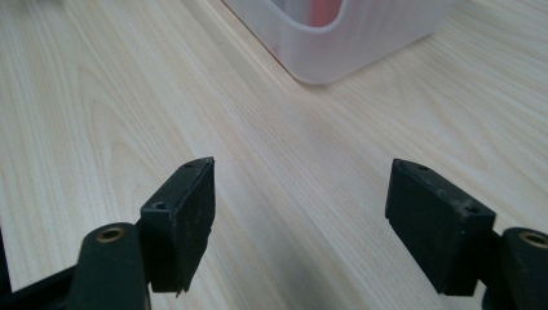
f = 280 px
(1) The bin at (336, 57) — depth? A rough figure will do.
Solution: approximately 7 inches
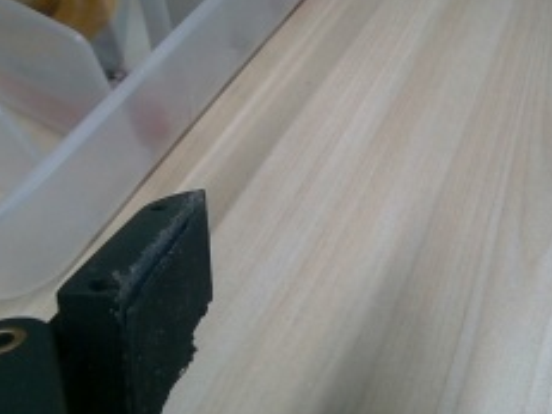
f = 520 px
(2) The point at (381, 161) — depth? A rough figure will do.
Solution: approximately 7 inches
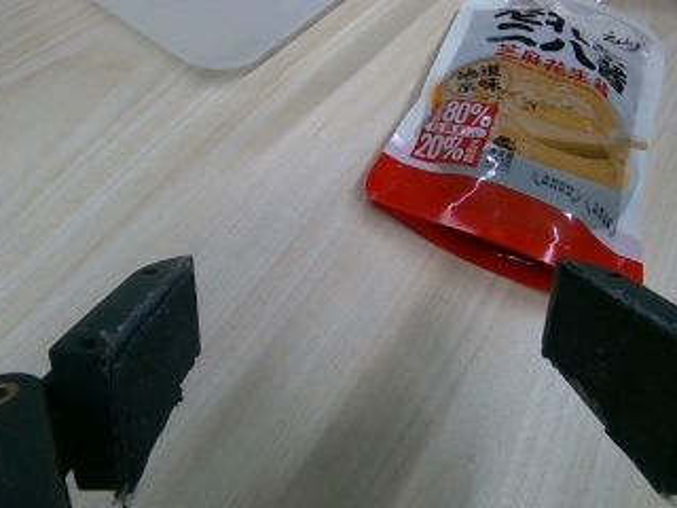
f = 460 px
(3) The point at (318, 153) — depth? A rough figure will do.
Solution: approximately 7 inches
